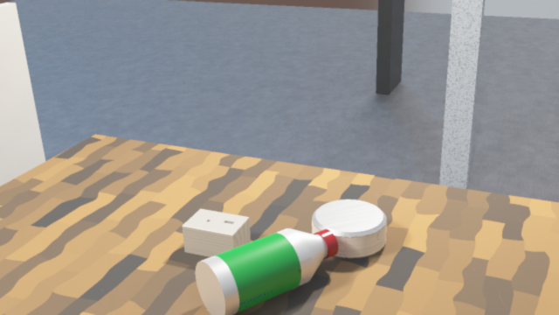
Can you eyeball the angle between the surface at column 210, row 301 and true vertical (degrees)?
~0 deg
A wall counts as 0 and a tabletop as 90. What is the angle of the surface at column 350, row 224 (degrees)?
~90 deg
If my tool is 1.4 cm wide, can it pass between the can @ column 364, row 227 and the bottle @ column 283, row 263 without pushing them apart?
no
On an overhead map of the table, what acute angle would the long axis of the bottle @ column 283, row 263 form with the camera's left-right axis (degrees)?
~35 deg
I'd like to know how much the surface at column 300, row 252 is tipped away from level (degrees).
~50 deg
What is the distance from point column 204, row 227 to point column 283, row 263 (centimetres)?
~13.1 cm
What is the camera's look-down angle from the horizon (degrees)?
~23 deg
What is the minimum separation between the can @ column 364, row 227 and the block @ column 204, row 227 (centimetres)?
~7.2 cm
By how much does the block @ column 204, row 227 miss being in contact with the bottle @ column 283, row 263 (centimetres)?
~4.0 cm
